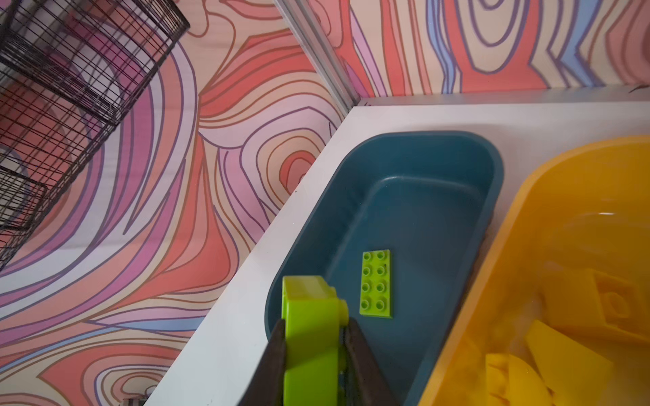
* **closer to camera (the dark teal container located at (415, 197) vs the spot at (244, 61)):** the dark teal container located at (415, 197)
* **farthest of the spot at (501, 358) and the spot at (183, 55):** the spot at (183, 55)
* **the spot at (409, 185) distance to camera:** 28.4 cm
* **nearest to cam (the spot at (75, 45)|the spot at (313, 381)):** the spot at (313, 381)
